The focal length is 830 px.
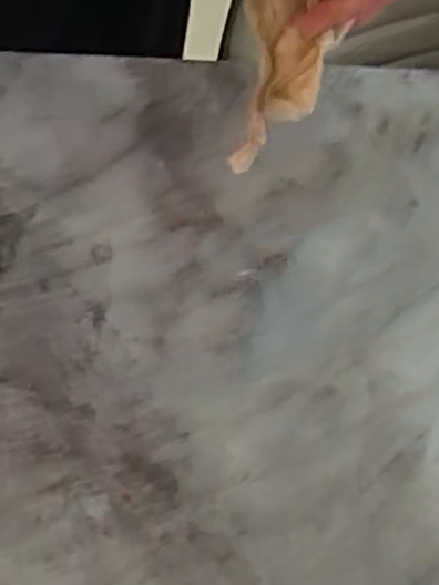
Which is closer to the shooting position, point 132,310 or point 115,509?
point 115,509

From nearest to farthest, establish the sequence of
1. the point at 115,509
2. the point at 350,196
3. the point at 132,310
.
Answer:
1. the point at 115,509
2. the point at 132,310
3. the point at 350,196

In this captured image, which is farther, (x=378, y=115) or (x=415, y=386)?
(x=378, y=115)

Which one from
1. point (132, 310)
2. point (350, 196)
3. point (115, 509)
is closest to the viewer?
point (115, 509)

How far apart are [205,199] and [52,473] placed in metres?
0.210

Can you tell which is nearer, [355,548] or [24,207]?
[355,548]

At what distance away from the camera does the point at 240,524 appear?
47.2cm

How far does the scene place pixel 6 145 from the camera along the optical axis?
0.575 m

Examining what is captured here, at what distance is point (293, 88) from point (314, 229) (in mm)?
106

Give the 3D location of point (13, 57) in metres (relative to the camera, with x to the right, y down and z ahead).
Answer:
(-0.152, -0.174, 0.612)

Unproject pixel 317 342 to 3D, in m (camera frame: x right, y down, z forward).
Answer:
(0.061, 0.032, 0.525)

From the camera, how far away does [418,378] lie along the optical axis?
0.516 metres

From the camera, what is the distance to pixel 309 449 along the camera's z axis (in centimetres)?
49.4

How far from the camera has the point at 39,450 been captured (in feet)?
1.581

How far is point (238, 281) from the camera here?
542 millimetres

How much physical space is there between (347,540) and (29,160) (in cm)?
32.0

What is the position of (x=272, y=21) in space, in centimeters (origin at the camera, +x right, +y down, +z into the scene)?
(3.0, -15.5, 47.9)

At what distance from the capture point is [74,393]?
0.501 meters

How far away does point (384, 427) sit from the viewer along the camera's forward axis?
504 millimetres

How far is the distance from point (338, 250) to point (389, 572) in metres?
0.206

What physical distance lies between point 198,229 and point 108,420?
0.145 metres

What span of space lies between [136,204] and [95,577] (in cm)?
24.2

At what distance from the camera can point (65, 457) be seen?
18.95 inches
